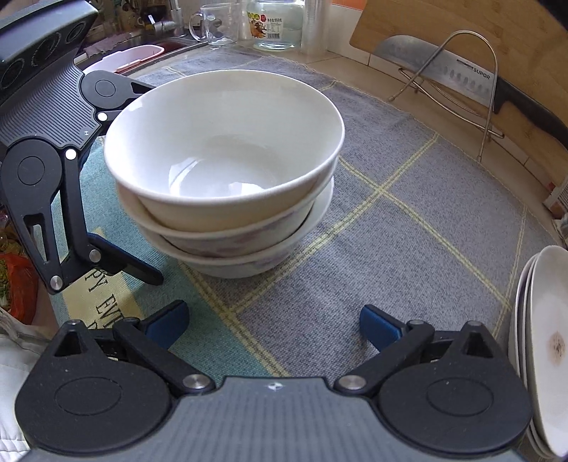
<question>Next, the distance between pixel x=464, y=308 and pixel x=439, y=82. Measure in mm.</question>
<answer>273 millimetres</answer>
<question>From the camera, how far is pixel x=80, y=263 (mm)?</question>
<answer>112 millimetres</answer>
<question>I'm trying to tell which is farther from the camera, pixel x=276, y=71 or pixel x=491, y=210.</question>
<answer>Pixel x=276, y=71</answer>
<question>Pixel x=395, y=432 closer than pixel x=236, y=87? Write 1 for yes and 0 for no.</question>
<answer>1</answer>
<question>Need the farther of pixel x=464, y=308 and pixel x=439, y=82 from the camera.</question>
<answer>Pixel x=439, y=82</answer>
